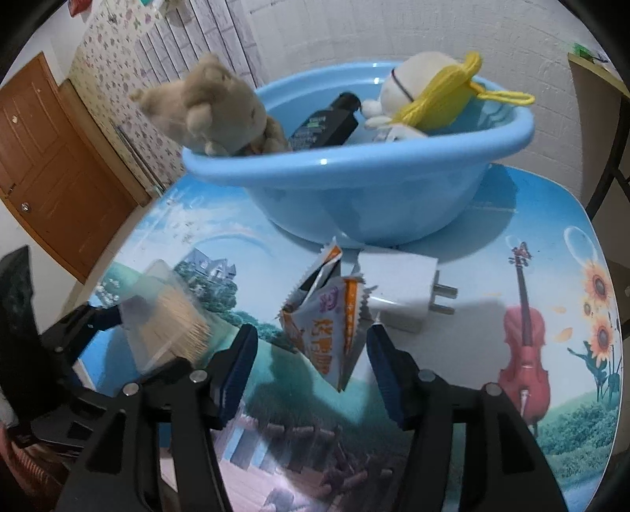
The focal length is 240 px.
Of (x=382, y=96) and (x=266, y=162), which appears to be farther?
(x=382, y=96)

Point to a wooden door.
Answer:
(51,166)

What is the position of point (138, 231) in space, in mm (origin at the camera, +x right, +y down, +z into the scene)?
(-261, -51, 292)

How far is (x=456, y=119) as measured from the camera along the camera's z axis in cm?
15.2

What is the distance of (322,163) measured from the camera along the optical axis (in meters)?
0.071

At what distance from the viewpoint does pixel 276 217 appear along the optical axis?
0.153m

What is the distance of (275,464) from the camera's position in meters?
0.096

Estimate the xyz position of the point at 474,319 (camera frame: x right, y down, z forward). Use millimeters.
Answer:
(96, 32, 118)

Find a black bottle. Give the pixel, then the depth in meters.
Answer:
[327, 122], 0.182 meters

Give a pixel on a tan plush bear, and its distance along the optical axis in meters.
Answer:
(213, 110), 0.085 meters

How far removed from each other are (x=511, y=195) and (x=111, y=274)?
1.579ft

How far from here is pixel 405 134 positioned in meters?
0.101

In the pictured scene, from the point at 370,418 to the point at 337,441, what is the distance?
2.1cm

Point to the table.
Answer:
(551, 284)

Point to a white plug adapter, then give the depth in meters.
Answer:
(406, 292), 0.114 meters

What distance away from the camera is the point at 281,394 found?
12.2cm

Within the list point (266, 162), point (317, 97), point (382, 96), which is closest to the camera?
point (266, 162)

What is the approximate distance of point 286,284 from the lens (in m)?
0.167

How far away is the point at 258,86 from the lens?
0.643m

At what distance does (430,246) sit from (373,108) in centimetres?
14.3

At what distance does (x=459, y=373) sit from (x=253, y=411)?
0.386 ft

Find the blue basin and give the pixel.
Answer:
[354,189]

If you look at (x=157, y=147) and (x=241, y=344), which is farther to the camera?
(x=157, y=147)
